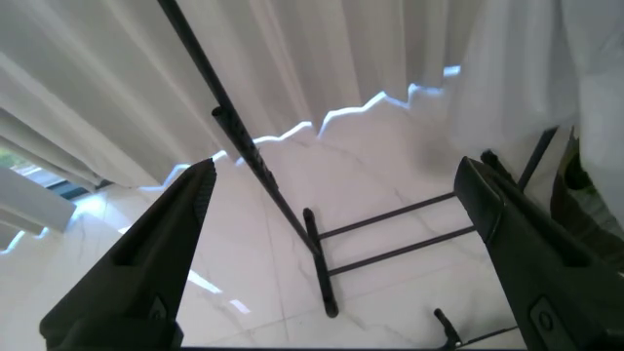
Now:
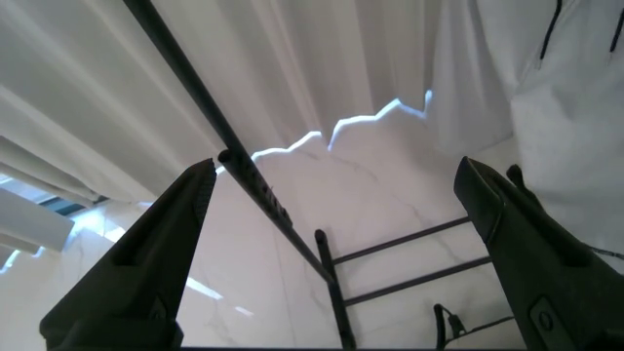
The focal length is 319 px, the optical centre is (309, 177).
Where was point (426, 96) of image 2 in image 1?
[409, 89]
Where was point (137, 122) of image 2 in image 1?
[140, 107]
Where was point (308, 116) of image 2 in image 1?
[299, 106]
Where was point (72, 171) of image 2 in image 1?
[77, 153]
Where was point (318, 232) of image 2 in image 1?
[306, 210]
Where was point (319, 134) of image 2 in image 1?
[309, 124]
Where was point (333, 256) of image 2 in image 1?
[320, 232]
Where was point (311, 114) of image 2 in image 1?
[301, 104]
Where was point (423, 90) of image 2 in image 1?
[406, 83]
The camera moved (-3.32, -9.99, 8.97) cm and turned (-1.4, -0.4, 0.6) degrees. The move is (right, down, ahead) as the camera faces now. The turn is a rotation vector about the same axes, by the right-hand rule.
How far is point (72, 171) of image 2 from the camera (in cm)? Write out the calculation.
In image 1: (77, 153)
Lens distortion: small
Without the rotation = (77, 153) rotated by (1.4, 0.4, -0.6) degrees = (80, 148)
Parallax in y = 148 - 171 = -23 px
Pixels from centre = 148 - 177 = -29 px
Depth = (focal length · move down - pixels from centre · move ahead) / parallax = (319 · (-9.99) - (-29) · 8.97) / (-23) = (-3186.81 - (-260.13)) / (-23) = -2926.68 / (-23) = 127.2 cm
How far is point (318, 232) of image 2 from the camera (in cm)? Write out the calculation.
In image 1: (306, 210)
Lens distortion: small
Without the rotation = (306, 210) rotated by (1.4, 0.4, -0.6) degrees = (309, 202)
Parallax in y = 202 - 232 = -30 px
Pixels from centre = 202 - 177 = 25 px
Depth = (focal length · move down - pixels from centre · move ahead) / parallax = (319 · (-9.99) - 25 · 8.97) / (-30) = (-3186.81 - 224.25) / (-30) = -3411.06 / (-30) = 113.7 cm
